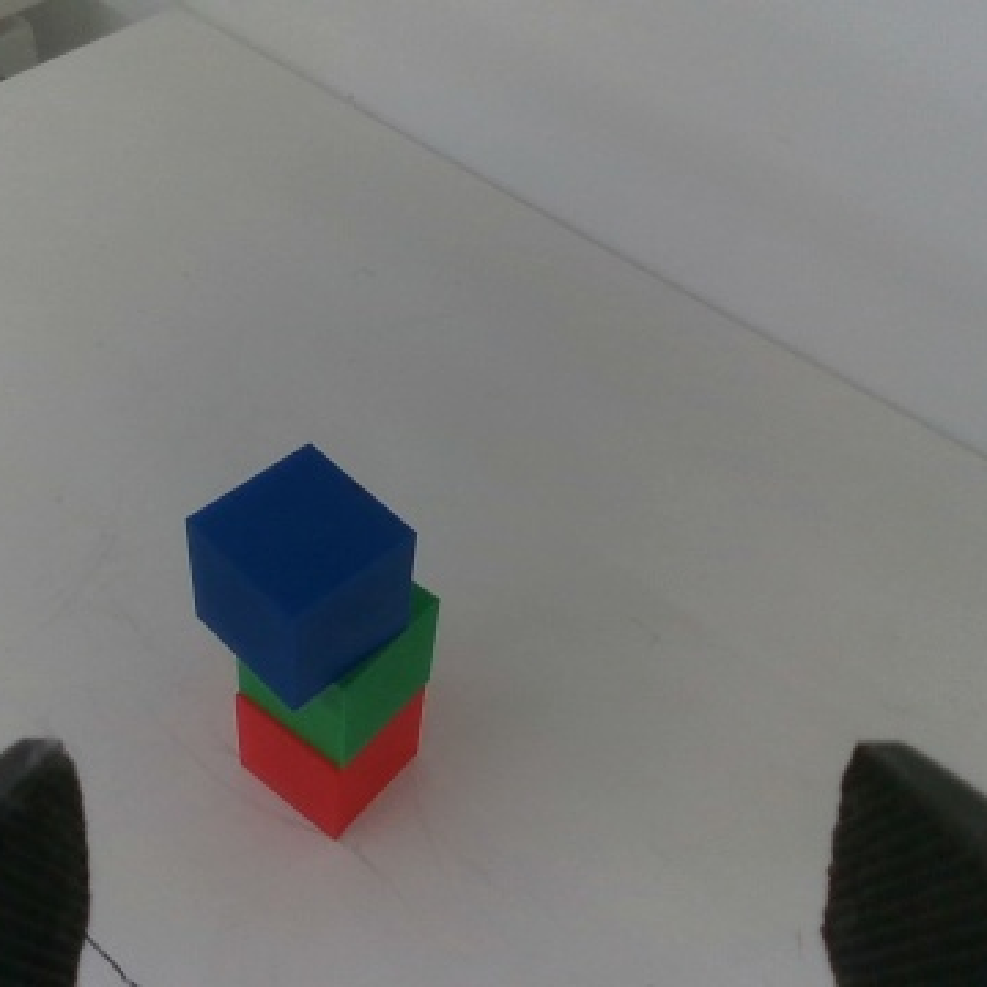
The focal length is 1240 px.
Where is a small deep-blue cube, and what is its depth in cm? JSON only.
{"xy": [300, 546], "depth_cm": 38.6}
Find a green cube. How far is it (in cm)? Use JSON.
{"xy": [341, 716], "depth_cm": 41.0}
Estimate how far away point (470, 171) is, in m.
0.755
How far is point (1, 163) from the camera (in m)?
0.713
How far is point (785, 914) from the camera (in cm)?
45.8
